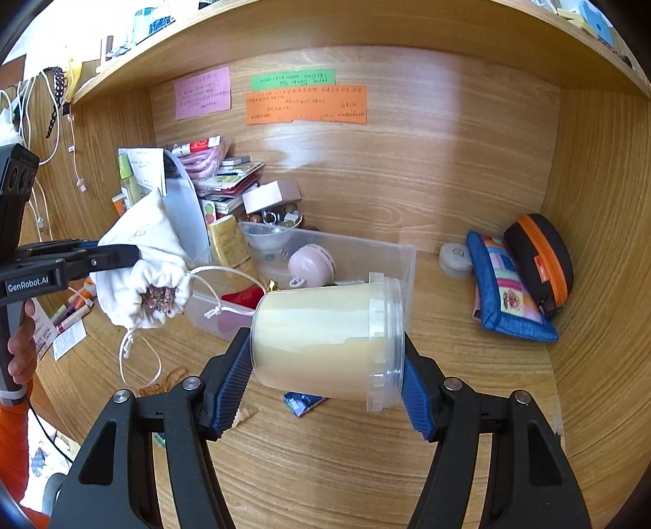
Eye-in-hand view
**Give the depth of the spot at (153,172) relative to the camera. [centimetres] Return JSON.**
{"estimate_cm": 29.1}

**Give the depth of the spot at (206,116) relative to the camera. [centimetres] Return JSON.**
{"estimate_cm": 39.1}

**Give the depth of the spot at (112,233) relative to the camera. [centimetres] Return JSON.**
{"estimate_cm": 15.4}

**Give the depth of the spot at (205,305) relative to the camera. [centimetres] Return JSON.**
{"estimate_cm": 24.0}

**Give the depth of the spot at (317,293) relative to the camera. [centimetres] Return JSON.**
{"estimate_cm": 11.2}

